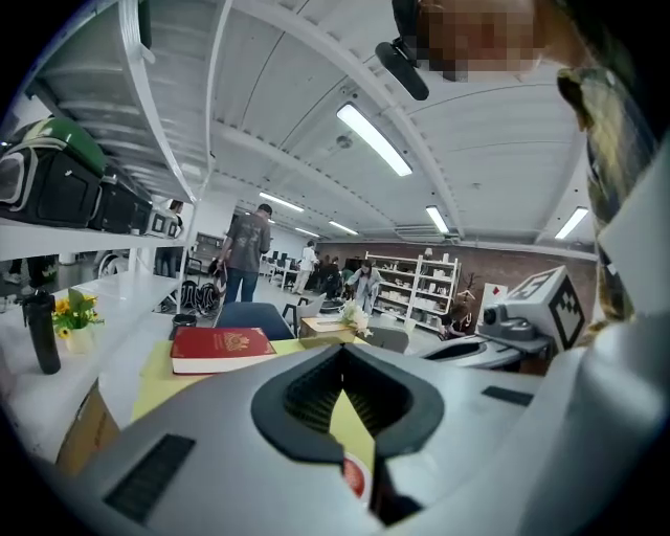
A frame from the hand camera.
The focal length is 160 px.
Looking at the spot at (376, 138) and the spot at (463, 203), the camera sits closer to the spot at (376, 138).
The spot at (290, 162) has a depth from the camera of 2.48m.
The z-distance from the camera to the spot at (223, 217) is 4.45m.
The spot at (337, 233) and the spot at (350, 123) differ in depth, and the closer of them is the spot at (350, 123).
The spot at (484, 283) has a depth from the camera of 3.13m.
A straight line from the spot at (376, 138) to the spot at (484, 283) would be 4.11m long.
